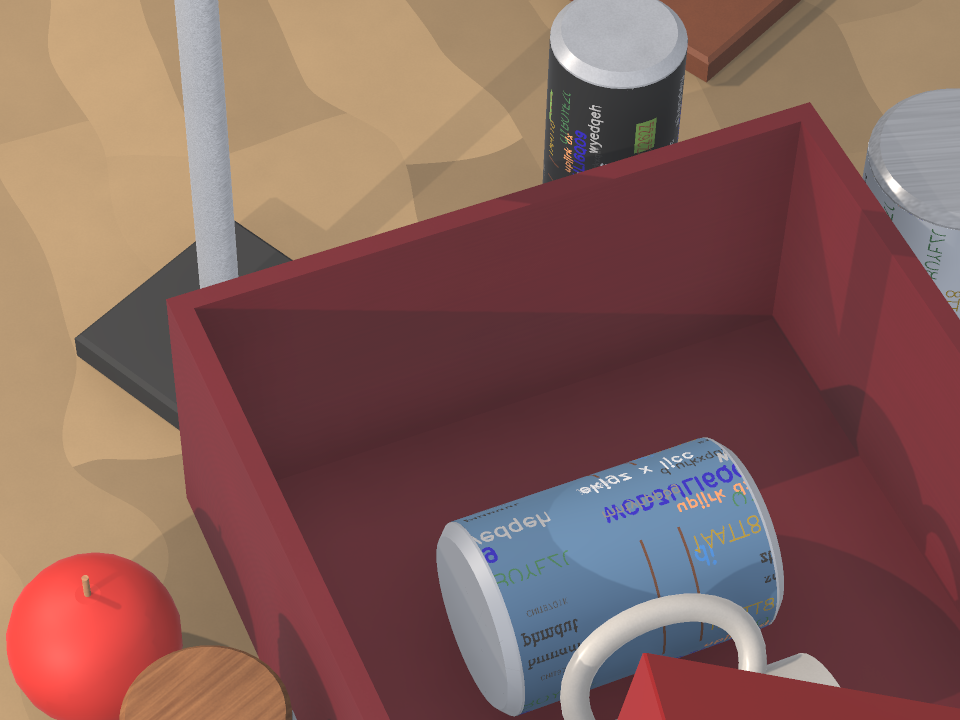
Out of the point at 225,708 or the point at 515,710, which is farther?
the point at 515,710

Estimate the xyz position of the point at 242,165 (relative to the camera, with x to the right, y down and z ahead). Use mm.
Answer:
(-102, -84, 1247)

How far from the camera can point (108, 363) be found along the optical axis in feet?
3.806

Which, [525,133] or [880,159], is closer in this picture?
[880,159]

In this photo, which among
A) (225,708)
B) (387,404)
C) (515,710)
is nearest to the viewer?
(225,708)

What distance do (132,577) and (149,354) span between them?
14.1 cm

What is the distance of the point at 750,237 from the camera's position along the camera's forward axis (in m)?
1.145

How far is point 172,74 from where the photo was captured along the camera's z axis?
1.280 metres

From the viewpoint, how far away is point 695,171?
1.099 metres

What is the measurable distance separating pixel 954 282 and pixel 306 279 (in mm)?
252

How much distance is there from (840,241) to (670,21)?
0.107m

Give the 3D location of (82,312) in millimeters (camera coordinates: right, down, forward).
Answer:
(-164, -20, 1193)

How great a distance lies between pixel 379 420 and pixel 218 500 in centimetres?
9.3

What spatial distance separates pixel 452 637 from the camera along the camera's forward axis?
109.2 centimetres

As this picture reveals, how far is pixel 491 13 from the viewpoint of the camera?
1308 millimetres

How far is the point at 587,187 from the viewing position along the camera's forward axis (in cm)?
108.0

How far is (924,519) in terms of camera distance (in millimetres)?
1107

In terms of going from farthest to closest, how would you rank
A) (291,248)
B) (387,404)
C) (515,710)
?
(291,248) > (387,404) > (515,710)

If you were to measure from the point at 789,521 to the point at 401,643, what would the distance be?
0.161m

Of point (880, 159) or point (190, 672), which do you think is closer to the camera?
point (190, 672)

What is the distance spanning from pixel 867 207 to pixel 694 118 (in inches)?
8.10

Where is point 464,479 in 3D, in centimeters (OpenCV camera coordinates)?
(-0.6, 4.7, 113.9)

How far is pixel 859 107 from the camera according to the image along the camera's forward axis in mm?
1275
